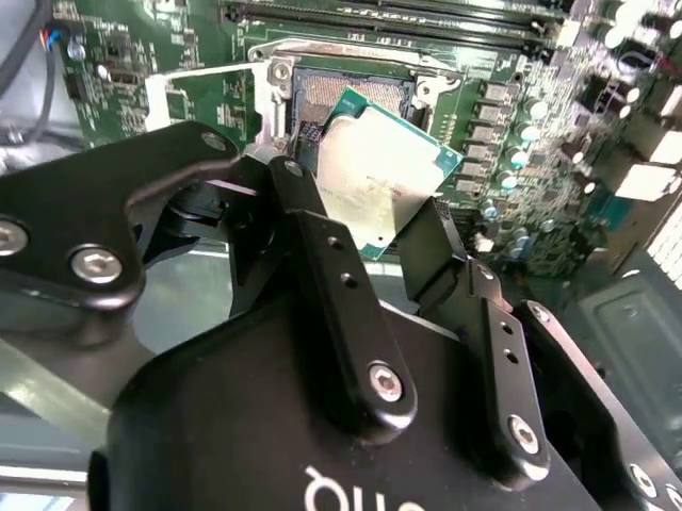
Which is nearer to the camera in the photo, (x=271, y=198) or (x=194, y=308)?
(x=271, y=198)

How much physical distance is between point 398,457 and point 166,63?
0.210 m

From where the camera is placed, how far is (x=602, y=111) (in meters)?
0.205

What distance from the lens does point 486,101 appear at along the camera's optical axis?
210 mm

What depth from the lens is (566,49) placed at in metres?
0.196

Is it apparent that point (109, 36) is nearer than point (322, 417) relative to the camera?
No

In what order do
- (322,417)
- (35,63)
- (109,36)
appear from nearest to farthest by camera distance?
(322,417)
(109,36)
(35,63)

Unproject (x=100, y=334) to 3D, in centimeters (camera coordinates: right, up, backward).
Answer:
(-3.6, -1.2, -6.4)

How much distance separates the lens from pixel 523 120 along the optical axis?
0.715 feet

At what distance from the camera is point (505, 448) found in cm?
6.9

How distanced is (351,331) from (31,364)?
48mm

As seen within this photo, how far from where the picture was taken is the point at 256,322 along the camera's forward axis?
74 millimetres

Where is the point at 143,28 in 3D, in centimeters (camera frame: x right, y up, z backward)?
(-9.1, 10.6, -19.6)

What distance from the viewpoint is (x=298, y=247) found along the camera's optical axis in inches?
3.51

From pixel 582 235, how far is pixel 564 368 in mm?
174

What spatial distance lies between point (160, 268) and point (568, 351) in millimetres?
223

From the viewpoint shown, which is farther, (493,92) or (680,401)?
(493,92)

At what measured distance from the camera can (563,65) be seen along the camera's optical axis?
20.1 cm

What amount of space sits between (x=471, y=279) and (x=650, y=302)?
0.146m

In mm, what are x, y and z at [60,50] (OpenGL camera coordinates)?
(-135, 99, -203)

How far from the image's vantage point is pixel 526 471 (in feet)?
0.224

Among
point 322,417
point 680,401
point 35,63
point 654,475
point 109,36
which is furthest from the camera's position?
point 35,63
